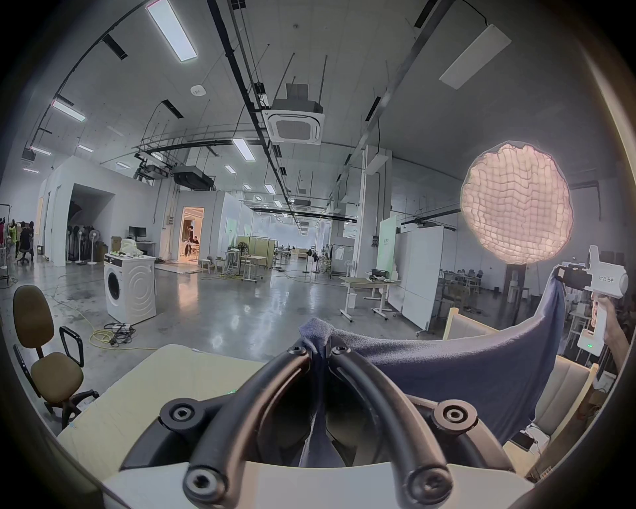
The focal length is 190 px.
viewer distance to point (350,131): 528.1 centimeters.
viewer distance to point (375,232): 618.3 centimeters.
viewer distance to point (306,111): 240.3 centimeters.
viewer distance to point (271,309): 343.9 centimeters.
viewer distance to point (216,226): 631.8 centimeters.
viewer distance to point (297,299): 432.0 centimeters.
